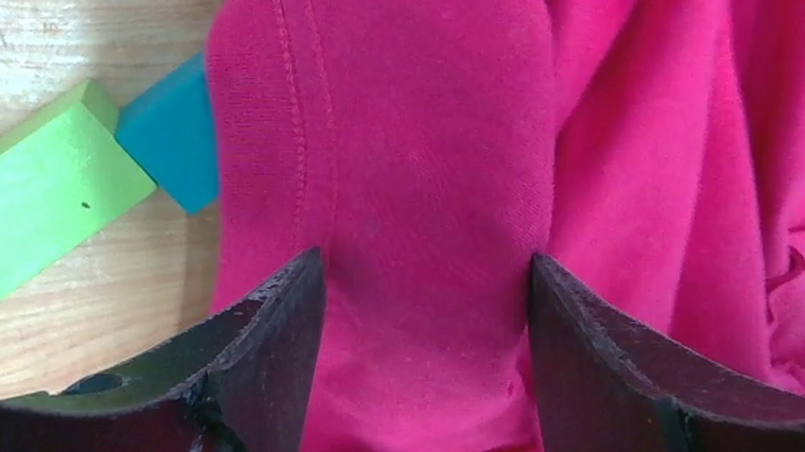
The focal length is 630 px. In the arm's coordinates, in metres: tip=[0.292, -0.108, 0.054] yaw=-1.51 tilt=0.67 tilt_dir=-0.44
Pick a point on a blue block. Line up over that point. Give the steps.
Blue block: pixel (170, 130)
Going straight down, the gripper lands at: (425, 266)
Offset right in the picture ~ -0.053 m
Offset up in the picture ~ 0.033 m
Picture right, in the arm's axes = (cos(yaw), sin(yaw)) = (cos(-1.51), sin(-1.51)) = (0.061, -0.998)
Picture up, in the arm's axes = (-sin(yaw), cos(yaw)) = (0.998, 0.061)
Move = offset right * picture right + offset up * picture up = -0.053 * (0.061, -0.998) + 0.033 * (0.998, 0.061) = (0.030, 0.055) m
Target = tip + move = (0.292, -0.108) + (0.030, 0.055) = (0.322, -0.053) m
Distance to move = sqrt(0.030**2 + 0.055**2) = 0.063 m
Lined up already (within 0.02 m)? 0.063 >= 0.02, so no
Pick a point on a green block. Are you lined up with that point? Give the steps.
Green block: pixel (10, 202)
Going straight down, the gripper lands at: (425, 266)
Offset right in the picture ~ -0.087 m
Offset up in the picture ~ 0.019 m
Picture right, in the arm's axes = (cos(yaw), sin(yaw)) = (cos(-1.51), sin(-1.51)) = (0.061, -0.998)
Picture up, in the arm's axes = (-sin(yaw), cos(yaw)) = (0.998, 0.061)
Move = offset right * picture right + offset up * picture up = -0.087 * (0.061, -0.998) + 0.019 * (0.998, 0.061) = (0.014, 0.088) m
Target = tip + move = (0.292, -0.108) + (0.014, 0.088) = (0.306, -0.020) m
Distance to move = sqrt(0.014**2 + 0.088**2) = 0.089 m
Lined up (within 0.02 m)? 0.089 >= 0.02, so no
